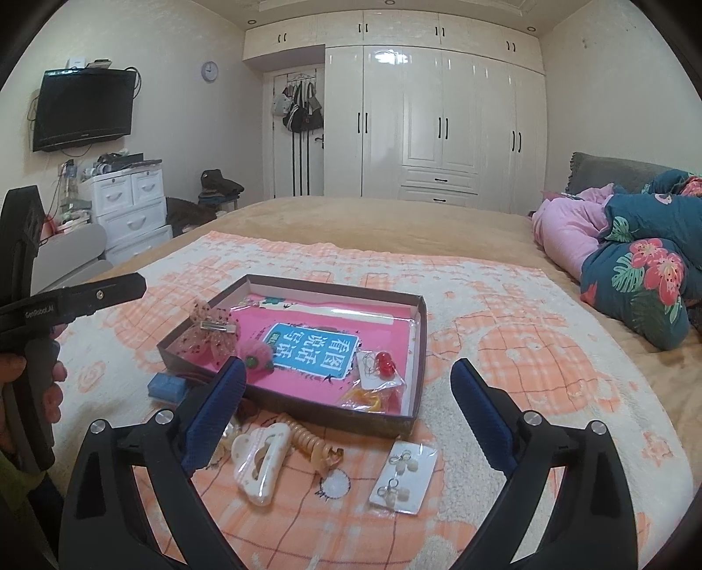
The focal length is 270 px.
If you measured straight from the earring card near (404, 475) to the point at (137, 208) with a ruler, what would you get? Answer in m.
1.753
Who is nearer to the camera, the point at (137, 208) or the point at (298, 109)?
point at (137, 208)
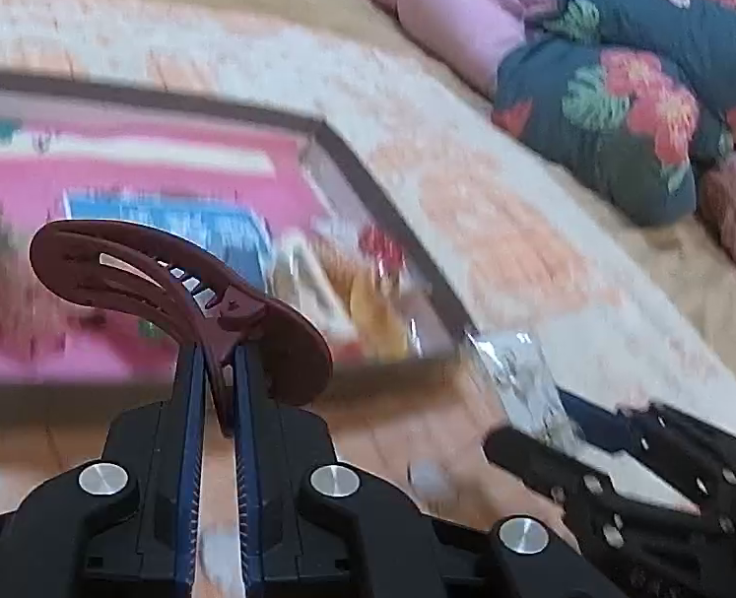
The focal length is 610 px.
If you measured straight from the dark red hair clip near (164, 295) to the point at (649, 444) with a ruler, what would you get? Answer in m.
0.220
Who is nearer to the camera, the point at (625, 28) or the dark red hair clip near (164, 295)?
dark red hair clip near (164, 295)
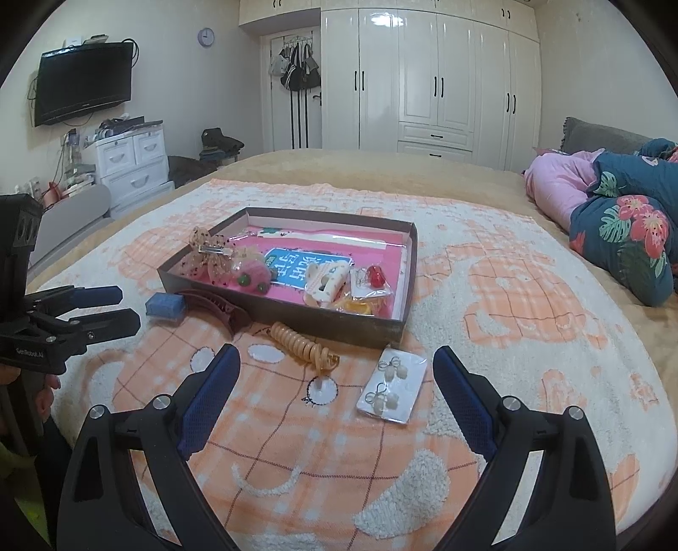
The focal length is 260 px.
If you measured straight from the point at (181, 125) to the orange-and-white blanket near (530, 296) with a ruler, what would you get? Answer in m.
2.568
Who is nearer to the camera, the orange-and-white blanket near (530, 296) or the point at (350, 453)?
point at (350, 453)
